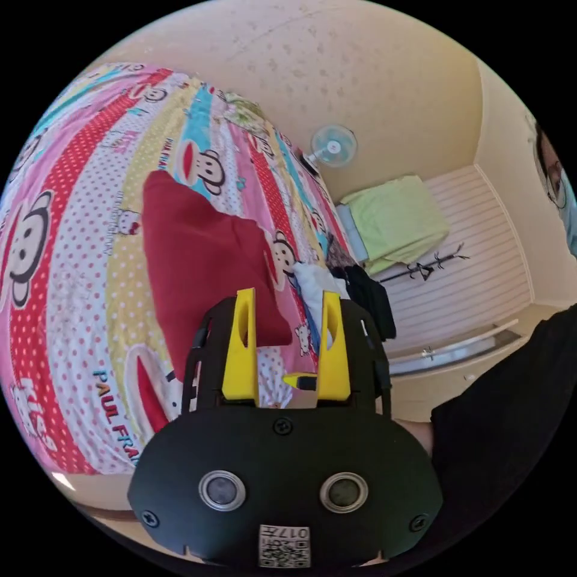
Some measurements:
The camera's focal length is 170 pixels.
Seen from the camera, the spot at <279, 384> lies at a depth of 0.39 metres.
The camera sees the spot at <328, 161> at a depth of 1.28 metres.
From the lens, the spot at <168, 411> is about 0.19 metres away.
